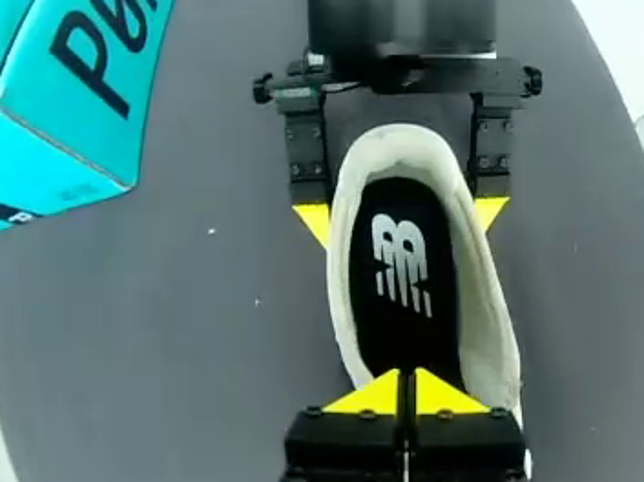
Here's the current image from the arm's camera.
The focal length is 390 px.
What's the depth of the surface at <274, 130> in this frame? That's 0.280 m.
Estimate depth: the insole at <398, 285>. Roughly 0.209 m.
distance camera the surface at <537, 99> I'd estimate 0.253 m.
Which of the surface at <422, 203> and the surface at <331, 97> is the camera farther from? The surface at <331, 97>, by depth.
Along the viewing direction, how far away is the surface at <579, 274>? Roughly 0.224 m from the viewpoint.
